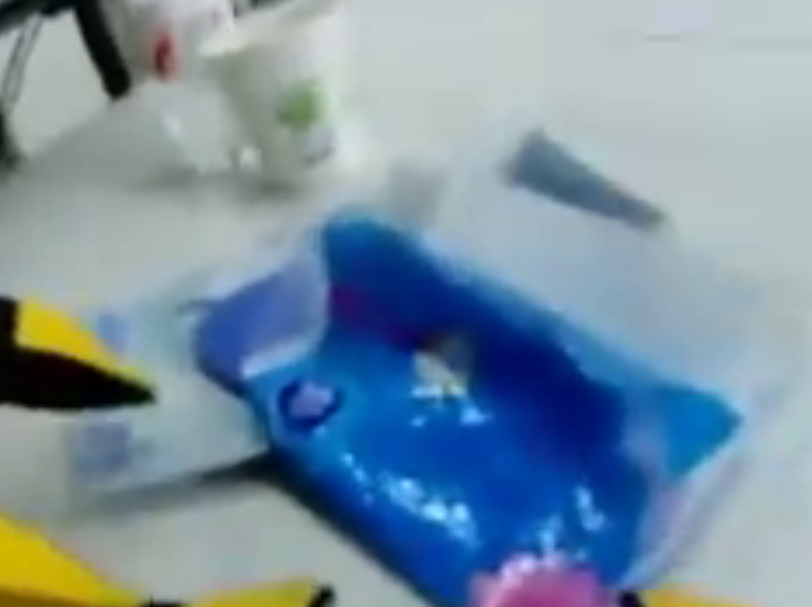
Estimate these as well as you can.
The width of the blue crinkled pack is 7.4 cm.
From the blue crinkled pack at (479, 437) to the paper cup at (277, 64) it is 20.9 cm.
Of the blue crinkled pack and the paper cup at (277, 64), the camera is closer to the blue crinkled pack.
